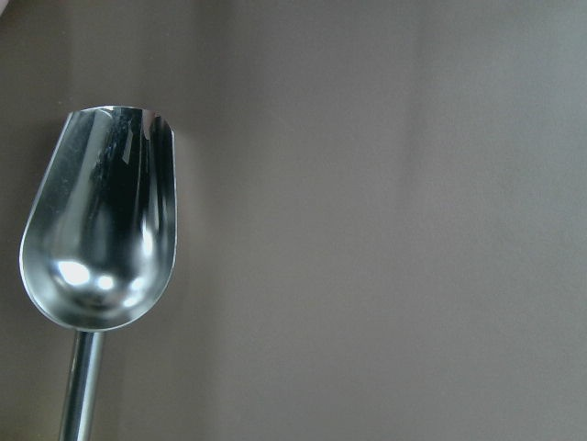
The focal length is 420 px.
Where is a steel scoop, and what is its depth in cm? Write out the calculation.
Position in the image: (98, 243)
Endpoints: (20, 251), (162, 291)
Span in pixels = √((162 − 20)² + (291 − 251)²) = 148 px
Real span ≈ 9.5 cm
Depth = focal length × real span / span in pixels = 420 × 9.5 / 148 = 27.0 cm
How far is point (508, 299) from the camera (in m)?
0.321
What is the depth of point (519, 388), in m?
0.331
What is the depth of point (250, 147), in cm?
30.4
